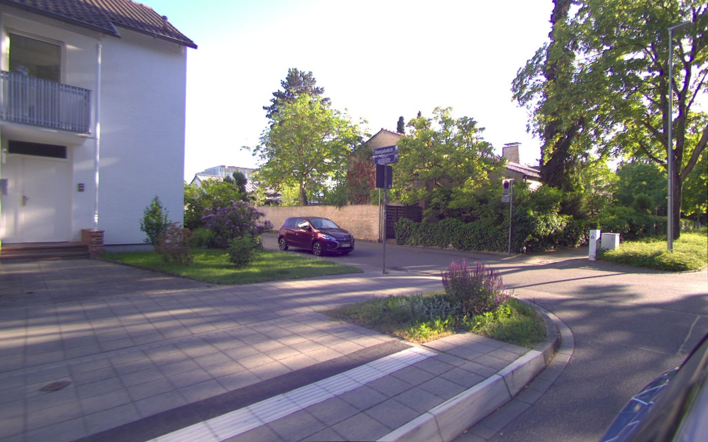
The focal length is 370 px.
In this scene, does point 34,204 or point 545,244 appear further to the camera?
point 545,244

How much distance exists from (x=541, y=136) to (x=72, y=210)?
2223 centimetres

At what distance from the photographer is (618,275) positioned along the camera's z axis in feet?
33.5

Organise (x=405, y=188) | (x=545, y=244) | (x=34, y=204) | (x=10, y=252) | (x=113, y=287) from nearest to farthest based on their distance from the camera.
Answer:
(x=113, y=287) → (x=10, y=252) → (x=34, y=204) → (x=545, y=244) → (x=405, y=188)

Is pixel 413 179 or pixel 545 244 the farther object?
pixel 413 179

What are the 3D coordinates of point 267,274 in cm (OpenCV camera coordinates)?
(-179, 122, 799)

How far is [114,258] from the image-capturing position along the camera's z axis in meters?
9.03

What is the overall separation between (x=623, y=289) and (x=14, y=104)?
1394 cm

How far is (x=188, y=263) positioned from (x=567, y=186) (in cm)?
2078

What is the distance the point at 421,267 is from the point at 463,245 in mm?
6215

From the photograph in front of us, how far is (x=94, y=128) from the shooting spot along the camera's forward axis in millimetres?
9089

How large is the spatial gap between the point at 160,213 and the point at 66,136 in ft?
9.68

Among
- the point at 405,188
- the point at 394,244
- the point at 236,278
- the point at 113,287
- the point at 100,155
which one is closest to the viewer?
the point at 113,287

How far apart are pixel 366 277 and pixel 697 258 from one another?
11688 mm

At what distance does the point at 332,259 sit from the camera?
1289cm

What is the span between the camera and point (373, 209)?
21385 millimetres

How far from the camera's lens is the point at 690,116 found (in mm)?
18964

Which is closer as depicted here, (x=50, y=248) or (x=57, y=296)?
(x=57, y=296)

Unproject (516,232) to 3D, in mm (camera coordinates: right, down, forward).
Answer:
(6950, 624, 15201)

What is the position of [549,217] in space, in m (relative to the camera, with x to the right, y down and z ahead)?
(8.91, 0.02, 16.28)

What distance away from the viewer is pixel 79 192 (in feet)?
32.2

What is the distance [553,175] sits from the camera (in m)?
21.6

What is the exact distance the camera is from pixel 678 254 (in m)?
12.3
